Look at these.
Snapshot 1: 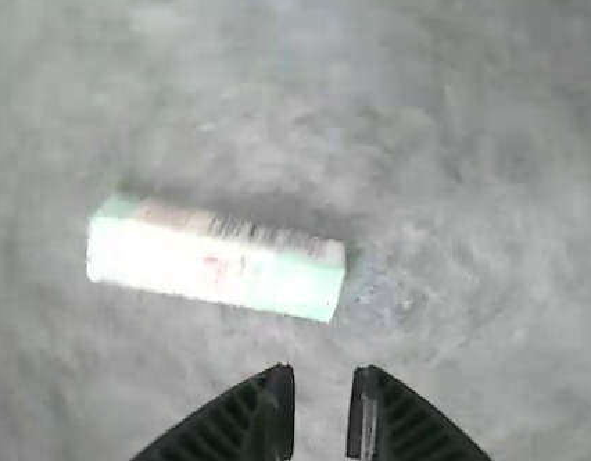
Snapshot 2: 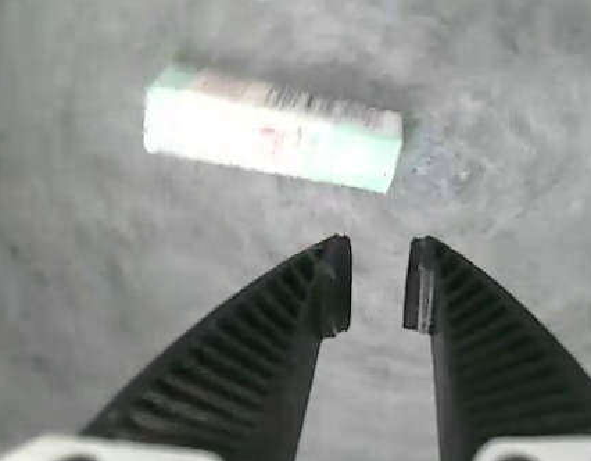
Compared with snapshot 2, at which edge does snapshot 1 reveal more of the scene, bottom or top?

top

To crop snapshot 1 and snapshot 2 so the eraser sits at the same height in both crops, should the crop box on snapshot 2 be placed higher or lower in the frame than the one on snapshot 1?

higher

